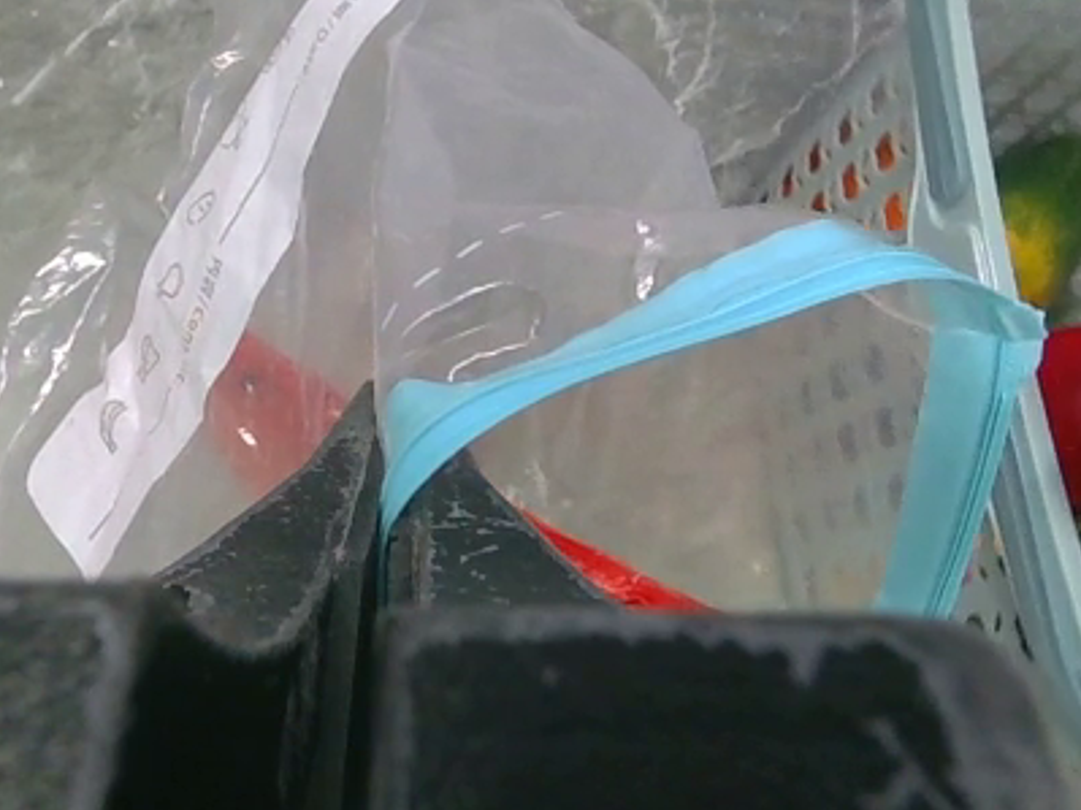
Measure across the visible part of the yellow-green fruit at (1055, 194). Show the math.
Actual size ≈ 5.9 cm
Opposite edges: (1046, 140), (1070, 279)
Apparent size = sqrt((1070 - 1046)^2 + (279 - 140)^2) = 141 px
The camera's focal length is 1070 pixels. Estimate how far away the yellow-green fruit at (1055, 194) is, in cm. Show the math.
Depth = focal length * actual size / apparent size = 1070 * 5.9 / 141 = 44.8 cm
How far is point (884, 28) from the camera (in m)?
0.54
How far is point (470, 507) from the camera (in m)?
0.10
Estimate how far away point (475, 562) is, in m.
0.08
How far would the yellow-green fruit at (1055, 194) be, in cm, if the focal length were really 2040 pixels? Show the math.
Depth = focal length * actual size / apparent size = 2040 * 5.9 / 141 = 85.4 cm
